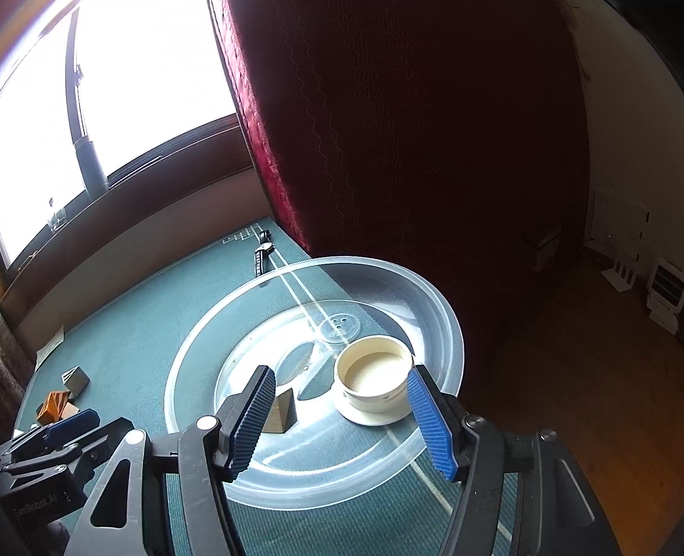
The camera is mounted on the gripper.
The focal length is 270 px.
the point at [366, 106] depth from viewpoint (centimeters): 35
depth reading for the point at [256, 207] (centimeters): 59
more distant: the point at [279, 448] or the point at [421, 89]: point at [421, 89]
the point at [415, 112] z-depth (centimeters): 39
